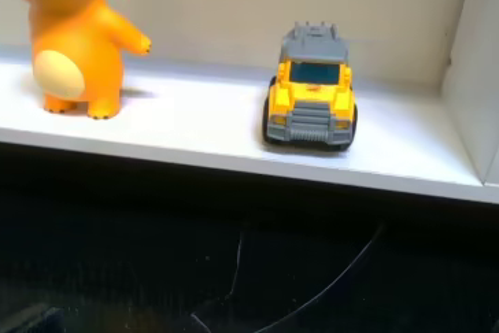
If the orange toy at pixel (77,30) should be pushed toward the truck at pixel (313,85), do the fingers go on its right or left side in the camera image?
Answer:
left
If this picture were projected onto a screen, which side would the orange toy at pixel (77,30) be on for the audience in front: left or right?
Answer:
left
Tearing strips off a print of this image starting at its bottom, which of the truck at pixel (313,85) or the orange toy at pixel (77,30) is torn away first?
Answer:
the truck
